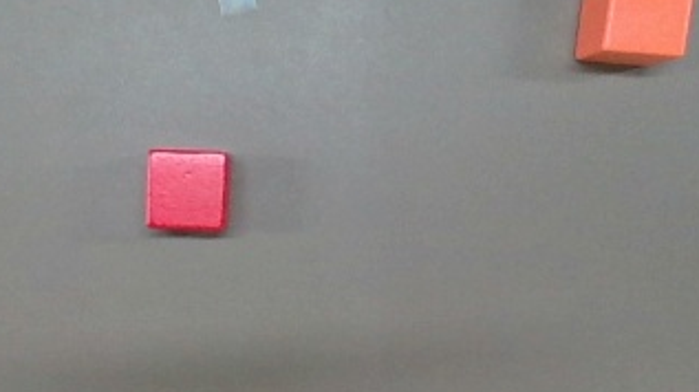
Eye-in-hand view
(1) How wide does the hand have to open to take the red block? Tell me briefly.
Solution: That'd be about 5.2 cm.
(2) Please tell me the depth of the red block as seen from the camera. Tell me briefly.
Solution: 52.7 cm.
